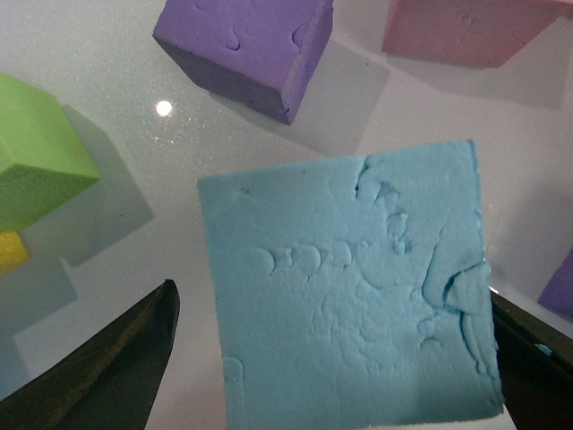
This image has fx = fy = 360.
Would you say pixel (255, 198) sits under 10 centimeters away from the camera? Yes
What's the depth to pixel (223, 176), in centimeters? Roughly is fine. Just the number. 8
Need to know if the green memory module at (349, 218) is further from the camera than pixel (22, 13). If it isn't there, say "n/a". n/a
